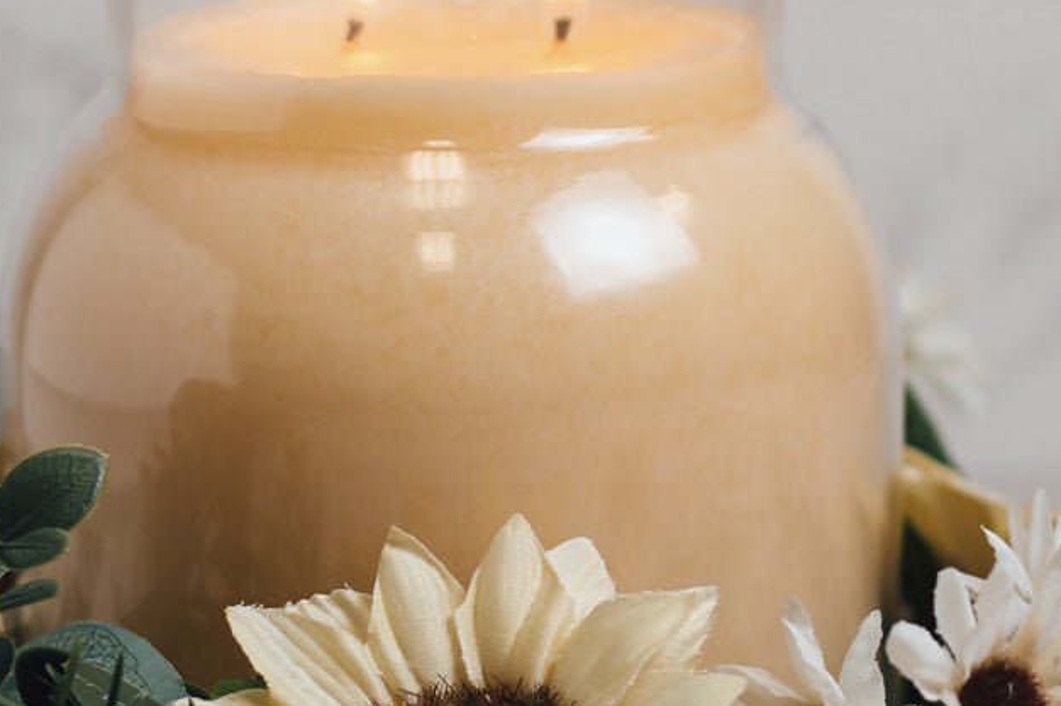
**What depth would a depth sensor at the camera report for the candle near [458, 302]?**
Around 18.9 in.

